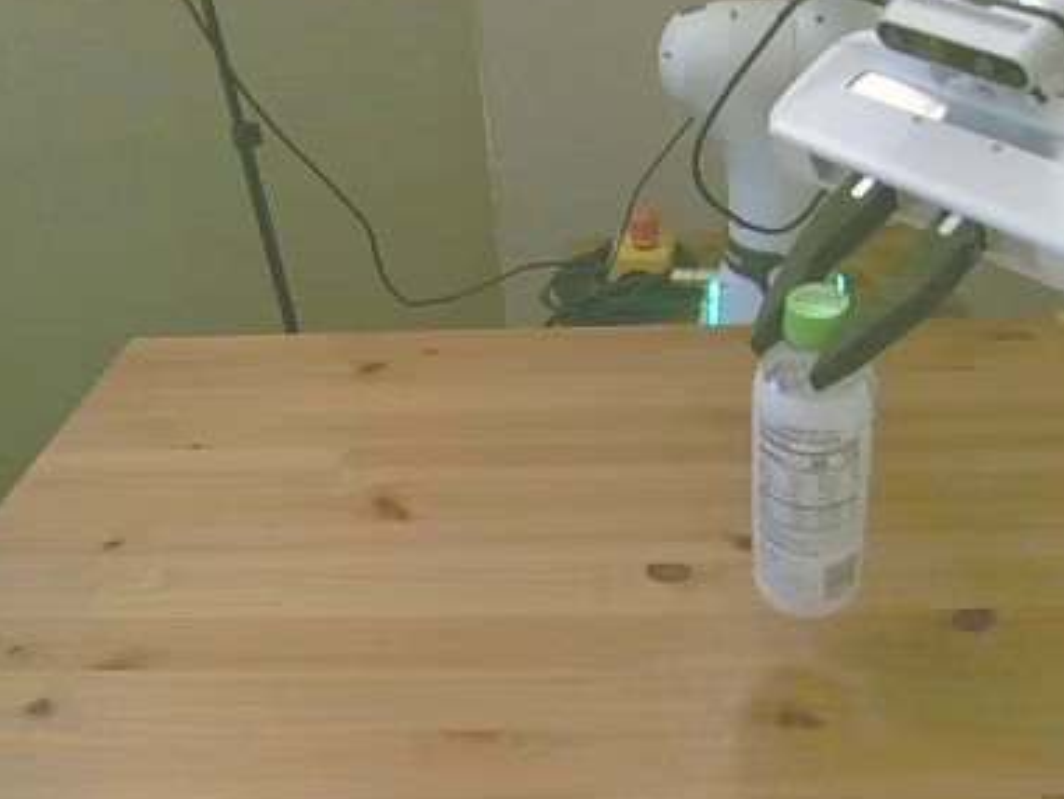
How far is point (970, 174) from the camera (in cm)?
49.4
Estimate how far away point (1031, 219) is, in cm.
46.8
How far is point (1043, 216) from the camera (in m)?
0.466
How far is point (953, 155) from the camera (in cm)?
50.4
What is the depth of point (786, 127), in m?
0.559
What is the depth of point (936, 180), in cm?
50.0
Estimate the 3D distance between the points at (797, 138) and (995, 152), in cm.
10.2
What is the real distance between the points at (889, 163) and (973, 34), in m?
0.072
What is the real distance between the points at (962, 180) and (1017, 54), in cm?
6.6
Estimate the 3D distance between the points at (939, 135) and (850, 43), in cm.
8.2
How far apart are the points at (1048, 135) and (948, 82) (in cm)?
6.0
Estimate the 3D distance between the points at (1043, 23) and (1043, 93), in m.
0.030
